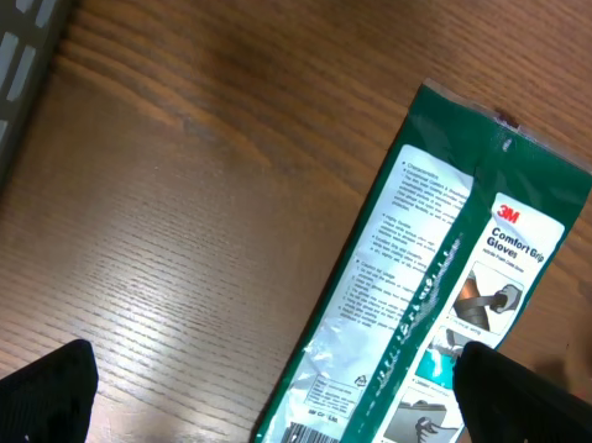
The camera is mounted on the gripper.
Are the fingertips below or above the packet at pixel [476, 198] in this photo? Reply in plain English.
In the photo, the fingertips are below the packet at pixel [476, 198].
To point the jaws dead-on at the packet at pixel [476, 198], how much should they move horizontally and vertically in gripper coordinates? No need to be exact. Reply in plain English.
You'd move 13 cm to the right and 3 cm down.
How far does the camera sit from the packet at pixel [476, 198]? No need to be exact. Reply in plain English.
26 cm or so.
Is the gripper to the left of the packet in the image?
Yes.
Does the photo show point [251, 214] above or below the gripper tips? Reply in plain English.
In the photo, point [251, 214] is above the gripper tips.
